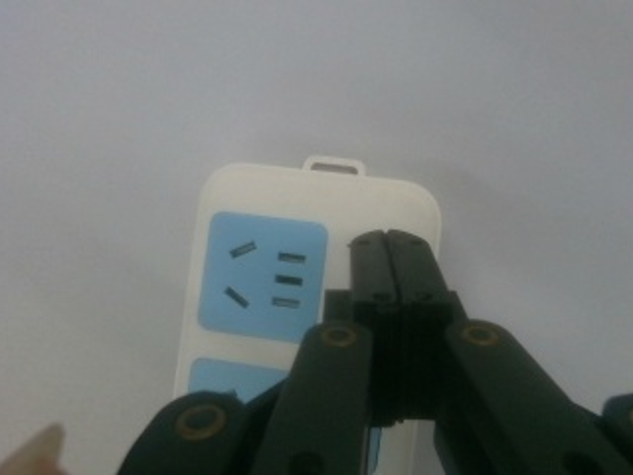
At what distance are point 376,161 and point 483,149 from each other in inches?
1.46

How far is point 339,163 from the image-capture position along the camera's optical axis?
0.493ft

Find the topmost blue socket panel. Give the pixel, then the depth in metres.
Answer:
(264, 274), 0.125 metres

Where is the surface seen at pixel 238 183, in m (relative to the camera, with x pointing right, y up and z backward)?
(-0.022, 0.016, -0.127)

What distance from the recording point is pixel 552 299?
0.140 meters

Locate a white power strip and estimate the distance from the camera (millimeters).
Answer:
[256, 246], 125 millimeters

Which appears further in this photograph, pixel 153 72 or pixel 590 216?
pixel 153 72

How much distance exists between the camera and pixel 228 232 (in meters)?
0.127

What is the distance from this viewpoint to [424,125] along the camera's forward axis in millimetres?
147

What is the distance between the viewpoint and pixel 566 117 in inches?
5.54

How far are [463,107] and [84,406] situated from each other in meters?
0.173

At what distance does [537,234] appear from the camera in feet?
0.463

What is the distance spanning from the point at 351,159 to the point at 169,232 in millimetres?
71

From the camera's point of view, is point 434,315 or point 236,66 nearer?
point 434,315

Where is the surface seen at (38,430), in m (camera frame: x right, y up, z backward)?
(-0.102, -0.071, -0.165)

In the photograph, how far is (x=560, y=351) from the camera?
0.455ft

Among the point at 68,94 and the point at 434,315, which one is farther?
the point at 68,94

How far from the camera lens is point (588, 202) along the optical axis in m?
0.139

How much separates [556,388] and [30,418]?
0.594 feet
